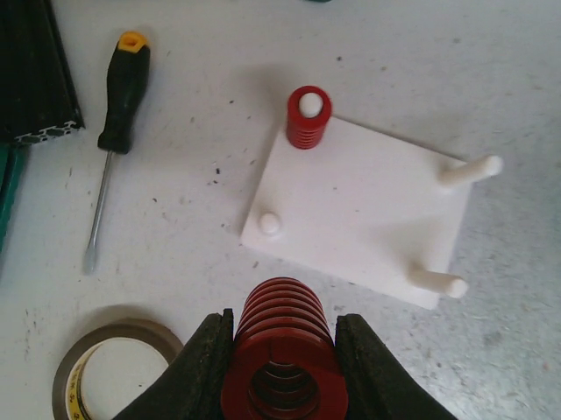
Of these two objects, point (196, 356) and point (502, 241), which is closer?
point (196, 356)

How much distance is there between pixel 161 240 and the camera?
27.2 centimetres

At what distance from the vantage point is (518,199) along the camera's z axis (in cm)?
28.2

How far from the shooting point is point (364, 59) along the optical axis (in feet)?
0.95

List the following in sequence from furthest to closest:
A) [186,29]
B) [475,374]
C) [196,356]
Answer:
1. [186,29]
2. [475,374]
3. [196,356]

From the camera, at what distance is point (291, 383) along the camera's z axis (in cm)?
9.5

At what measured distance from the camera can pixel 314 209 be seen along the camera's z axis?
0.888 feet

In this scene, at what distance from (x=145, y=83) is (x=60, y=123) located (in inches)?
2.85

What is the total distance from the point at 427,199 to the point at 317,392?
0.21 m

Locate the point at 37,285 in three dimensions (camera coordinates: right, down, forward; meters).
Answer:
(-0.197, 0.057, 0.268)

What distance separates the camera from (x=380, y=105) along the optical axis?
0.29 meters

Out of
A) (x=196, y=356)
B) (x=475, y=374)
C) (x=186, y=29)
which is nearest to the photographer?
(x=196, y=356)

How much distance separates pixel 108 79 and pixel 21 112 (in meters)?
0.07

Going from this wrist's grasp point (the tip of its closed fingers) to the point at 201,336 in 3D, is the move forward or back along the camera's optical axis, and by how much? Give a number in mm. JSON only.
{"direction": "back", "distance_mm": 19}

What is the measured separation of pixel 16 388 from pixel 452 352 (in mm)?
342

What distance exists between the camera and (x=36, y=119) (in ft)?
0.86

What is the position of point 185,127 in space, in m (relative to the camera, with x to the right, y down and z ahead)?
(-0.083, -0.072, 0.281)

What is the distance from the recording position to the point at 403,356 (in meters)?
0.27

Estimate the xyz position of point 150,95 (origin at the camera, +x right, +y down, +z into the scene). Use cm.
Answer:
(-11.3, -9.9, 28.4)

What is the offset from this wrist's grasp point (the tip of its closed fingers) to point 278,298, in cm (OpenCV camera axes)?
(-0.3, -0.8, 0.6)

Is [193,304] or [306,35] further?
[306,35]

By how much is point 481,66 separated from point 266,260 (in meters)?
0.25

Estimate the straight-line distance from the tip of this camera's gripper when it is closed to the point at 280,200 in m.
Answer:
0.18

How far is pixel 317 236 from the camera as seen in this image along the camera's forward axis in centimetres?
27.2

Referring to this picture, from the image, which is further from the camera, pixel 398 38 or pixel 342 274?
pixel 398 38

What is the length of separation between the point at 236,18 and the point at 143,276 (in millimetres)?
230

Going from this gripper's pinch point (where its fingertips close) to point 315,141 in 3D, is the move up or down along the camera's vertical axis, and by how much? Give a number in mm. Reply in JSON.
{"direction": "up", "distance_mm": 87}
